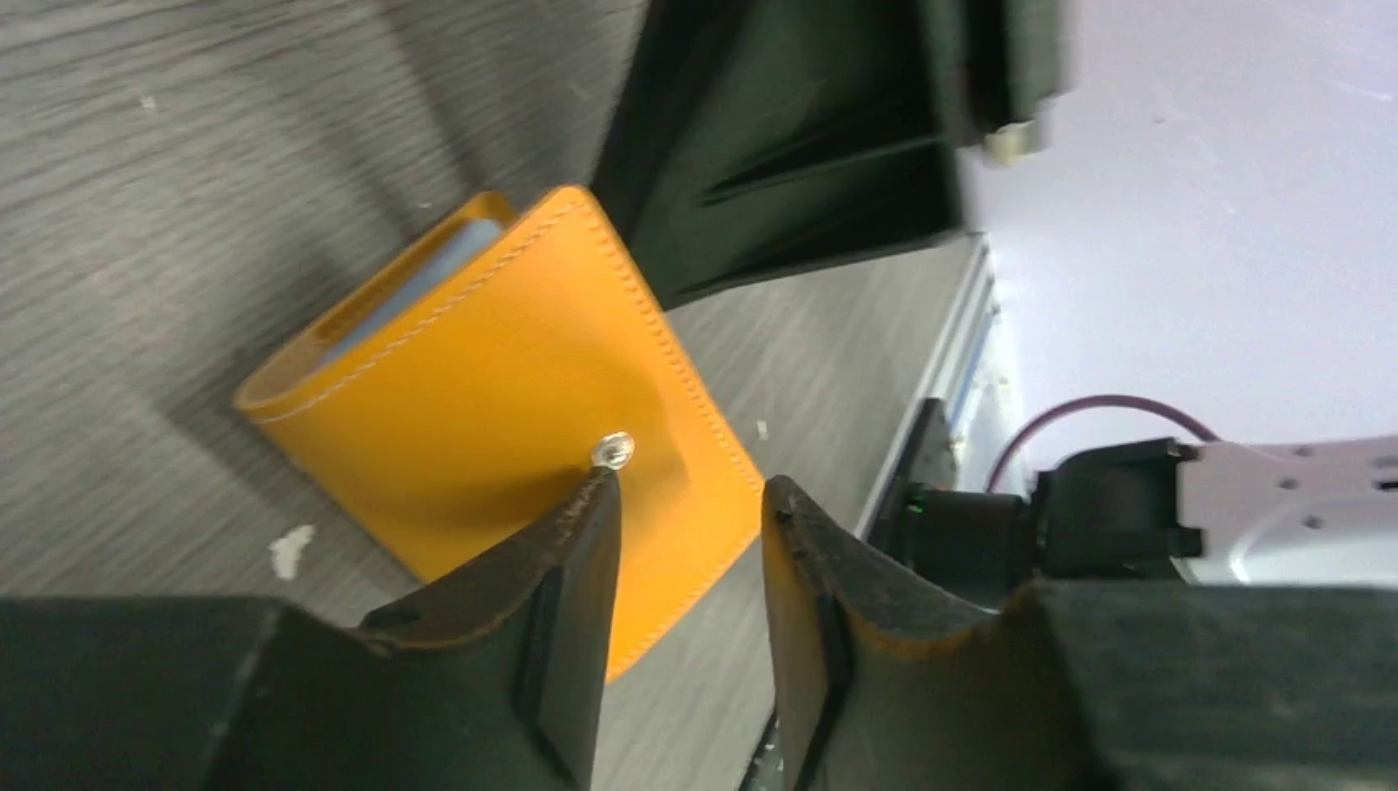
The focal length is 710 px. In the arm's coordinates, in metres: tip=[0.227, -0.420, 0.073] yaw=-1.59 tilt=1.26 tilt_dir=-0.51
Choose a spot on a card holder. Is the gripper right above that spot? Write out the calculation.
Card holder: at (444, 421)
Spot straight below the gripper: (656, 485)
Offset right in the image: about -0.043 m
Offset up in the image: about 0.011 m
Image right, in the arm's axes = (cos(yaw), sin(yaw)) = (cos(-1.59), sin(-1.59)) = (-0.019, -1.000)
Image up, in the arm's axes = (-sin(yaw), cos(yaw)) = (1.000, -0.019)
Move = offset right * image right + offset up * image up = -0.043 * (-0.019, -1.000) + 0.011 * (1.000, -0.019) = (0.012, 0.043) m
Target = tip + move = (0.227, -0.420) + (0.012, 0.043) = (0.239, -0.377) m
Length of the move = sqrt(0.012^2 + 0.043^2) = 0.045 m
Lined up (within 0.02 m)? 0.045 >= 0.02, so no
